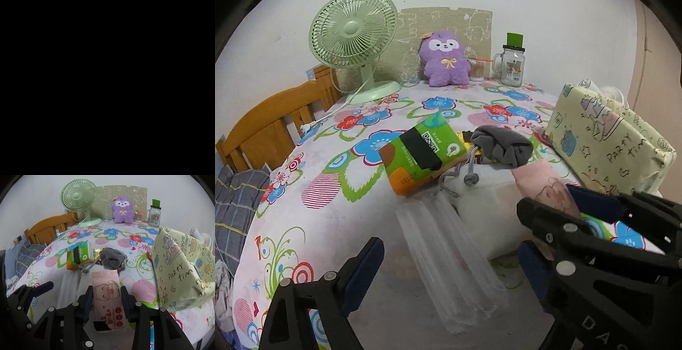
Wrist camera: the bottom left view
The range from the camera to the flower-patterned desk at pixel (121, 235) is 32.5 cm.
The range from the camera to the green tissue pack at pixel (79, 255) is 17.7 cm.
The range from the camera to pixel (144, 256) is 22.2 cm.
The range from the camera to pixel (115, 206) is 42.2 cm.
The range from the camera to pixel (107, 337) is 9.8 cm.
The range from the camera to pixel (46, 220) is 57.8 cm.
